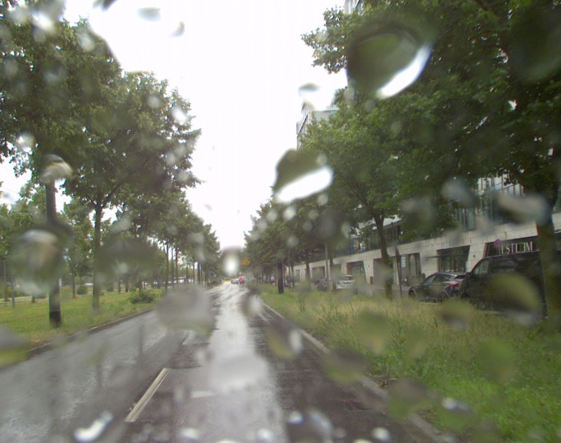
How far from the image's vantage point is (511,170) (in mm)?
10627

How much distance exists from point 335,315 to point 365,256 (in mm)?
59097

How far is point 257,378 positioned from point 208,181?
1422 cm

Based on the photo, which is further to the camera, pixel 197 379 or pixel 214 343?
pixel 214 343

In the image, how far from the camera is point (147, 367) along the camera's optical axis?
764cm

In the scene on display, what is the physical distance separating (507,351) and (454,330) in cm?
222

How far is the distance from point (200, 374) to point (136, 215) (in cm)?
2014

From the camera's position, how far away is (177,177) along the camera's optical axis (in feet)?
63.2

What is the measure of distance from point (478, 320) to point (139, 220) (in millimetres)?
20262

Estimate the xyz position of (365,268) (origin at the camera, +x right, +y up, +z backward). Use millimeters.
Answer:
(11873, -6969, -69613)

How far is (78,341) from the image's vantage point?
10887mm

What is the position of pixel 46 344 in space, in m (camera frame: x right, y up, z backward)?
(-5.25, -2.68, -9.70)

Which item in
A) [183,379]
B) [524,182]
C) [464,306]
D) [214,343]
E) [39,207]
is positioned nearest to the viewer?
[183,379]

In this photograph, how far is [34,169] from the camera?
11758 mm

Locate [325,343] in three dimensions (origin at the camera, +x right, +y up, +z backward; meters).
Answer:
(0.91, -2.59, -9.97)

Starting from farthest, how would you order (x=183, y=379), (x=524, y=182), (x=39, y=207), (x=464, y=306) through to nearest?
(x=39, y=207), (x=464, y=306), (x=524, y=182), (x=183, y=379)

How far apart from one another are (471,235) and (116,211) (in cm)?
2794

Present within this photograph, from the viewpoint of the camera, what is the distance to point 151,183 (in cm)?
1979

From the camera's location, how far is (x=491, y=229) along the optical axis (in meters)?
37.1

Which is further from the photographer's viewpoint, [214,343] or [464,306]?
[464,306]

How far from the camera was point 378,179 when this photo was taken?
1327 centimetres

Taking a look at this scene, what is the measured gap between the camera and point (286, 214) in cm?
3071

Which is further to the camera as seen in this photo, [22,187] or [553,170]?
[22,187]
